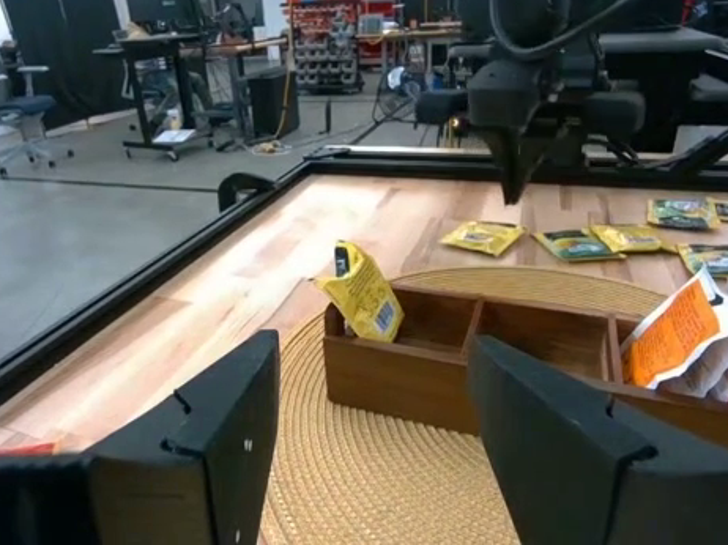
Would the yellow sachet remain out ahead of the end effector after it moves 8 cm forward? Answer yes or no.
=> Yes.
